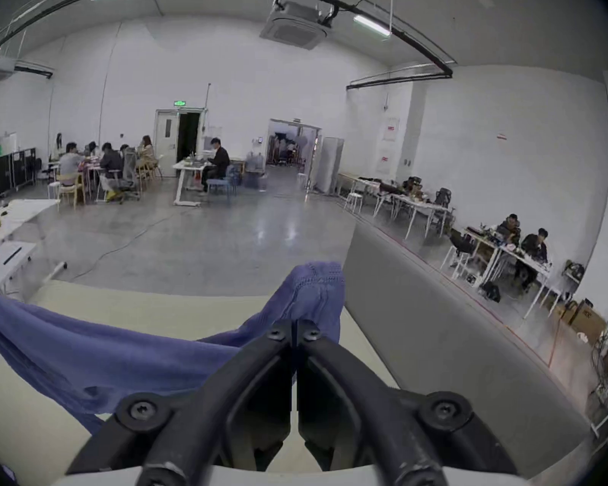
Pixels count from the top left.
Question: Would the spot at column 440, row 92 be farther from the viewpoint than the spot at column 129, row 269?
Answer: yes

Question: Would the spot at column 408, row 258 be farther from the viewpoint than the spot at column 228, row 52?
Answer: no

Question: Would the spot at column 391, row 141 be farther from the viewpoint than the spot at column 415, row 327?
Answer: yes

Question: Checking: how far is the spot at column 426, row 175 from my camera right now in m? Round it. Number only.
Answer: 6.3

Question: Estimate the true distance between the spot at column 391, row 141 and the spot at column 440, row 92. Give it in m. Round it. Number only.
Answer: 2.6

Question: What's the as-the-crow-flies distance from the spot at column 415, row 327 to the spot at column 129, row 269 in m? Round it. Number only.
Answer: 2.5

